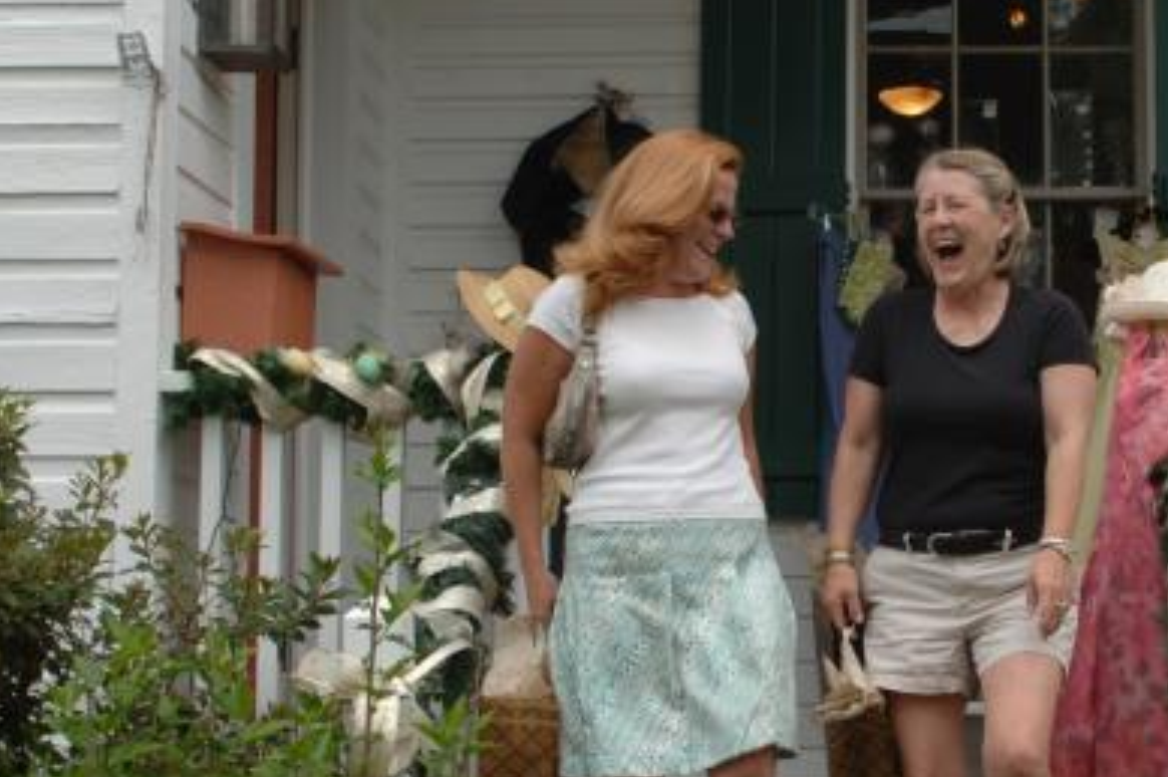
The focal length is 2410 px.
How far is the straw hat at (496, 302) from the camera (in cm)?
506.2
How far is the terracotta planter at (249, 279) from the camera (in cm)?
538.3
